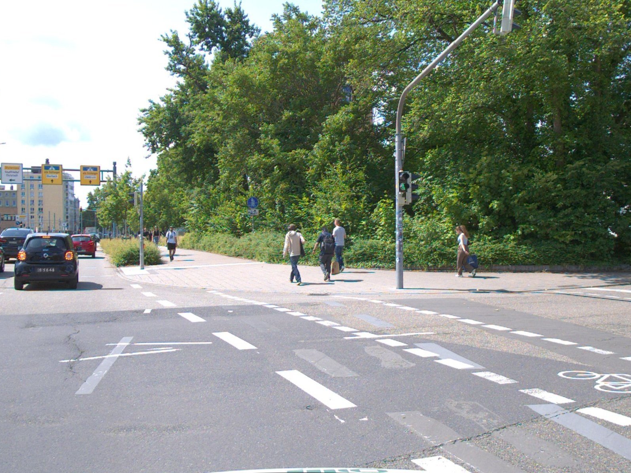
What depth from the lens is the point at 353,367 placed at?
23.3 ft

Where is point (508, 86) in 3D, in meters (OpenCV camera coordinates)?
(6.67, -4.92, 22.06)

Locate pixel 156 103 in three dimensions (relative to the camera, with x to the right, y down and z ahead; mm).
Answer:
(-12511, -9971, 49791)

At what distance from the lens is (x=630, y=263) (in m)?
22.9

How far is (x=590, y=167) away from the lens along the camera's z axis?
22870mm

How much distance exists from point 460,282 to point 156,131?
1312 inches

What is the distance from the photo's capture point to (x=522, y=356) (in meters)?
7.72

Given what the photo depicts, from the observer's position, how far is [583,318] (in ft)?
36.6

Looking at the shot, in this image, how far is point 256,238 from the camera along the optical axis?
31.6 metres

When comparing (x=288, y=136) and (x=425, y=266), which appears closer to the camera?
(x=425, y=266)

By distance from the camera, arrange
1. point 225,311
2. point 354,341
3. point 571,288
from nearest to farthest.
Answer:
point 354,341, point 225,311, point 571,288

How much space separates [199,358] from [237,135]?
29.1m

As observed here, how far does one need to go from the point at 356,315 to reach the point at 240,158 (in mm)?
24432

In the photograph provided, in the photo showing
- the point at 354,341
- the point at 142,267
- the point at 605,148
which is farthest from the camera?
the point at 142,267

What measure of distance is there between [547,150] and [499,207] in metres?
3.30

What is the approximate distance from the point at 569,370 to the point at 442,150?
2152cm

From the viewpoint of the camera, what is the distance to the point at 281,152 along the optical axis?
33093mm

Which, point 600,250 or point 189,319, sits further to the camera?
point 600,250

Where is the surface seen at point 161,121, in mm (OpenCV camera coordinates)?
(-11614, -8217, 47612)

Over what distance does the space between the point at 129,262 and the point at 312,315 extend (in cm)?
2024

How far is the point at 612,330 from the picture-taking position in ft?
32.1

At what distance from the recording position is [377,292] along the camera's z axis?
1709 centimetres

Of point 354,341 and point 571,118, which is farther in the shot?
point 571,118
